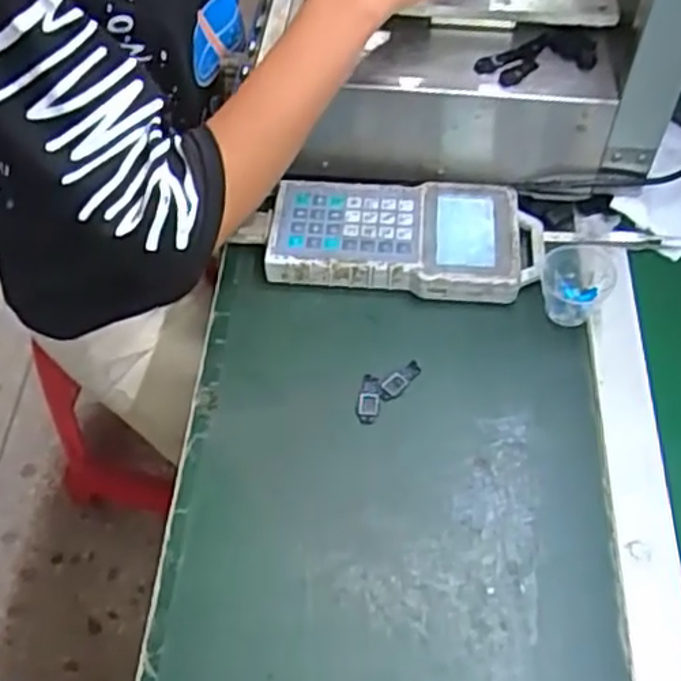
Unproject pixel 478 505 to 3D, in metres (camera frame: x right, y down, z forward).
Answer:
(0.095, 0.113, 0.572)

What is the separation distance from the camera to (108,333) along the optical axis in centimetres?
85.1

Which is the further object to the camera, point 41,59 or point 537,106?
point 537,106

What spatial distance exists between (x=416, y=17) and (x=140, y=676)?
1.732ft

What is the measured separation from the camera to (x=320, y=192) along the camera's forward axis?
2.314ft

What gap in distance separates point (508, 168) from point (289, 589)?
1.300ft

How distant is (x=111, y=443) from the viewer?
1.322 meters

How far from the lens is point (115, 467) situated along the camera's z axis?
1.247m

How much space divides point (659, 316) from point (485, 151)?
0.650 feet

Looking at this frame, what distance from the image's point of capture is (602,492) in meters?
0.582

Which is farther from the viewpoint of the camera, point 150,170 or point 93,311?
point 93,311

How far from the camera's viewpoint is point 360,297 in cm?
67.5

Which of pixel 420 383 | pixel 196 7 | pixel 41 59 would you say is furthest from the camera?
pixel 196 7

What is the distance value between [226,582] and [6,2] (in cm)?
41.2

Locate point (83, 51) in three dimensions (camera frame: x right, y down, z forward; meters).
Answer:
(-0.179, -0.201, 0.580)

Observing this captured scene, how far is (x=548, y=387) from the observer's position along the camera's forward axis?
0.633m

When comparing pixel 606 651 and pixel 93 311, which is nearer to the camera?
pixel 606 651

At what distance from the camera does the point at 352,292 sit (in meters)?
0.677

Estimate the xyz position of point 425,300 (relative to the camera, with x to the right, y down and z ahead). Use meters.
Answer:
(0.069, -0.032, 0.673)

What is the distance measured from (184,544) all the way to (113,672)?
75.6 centimetres

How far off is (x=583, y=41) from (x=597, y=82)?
34mm

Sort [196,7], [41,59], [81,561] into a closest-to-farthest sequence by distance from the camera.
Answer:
1. [41,59]
2. [196,7]
3. [81,561]

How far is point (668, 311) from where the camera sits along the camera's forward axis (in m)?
0.677
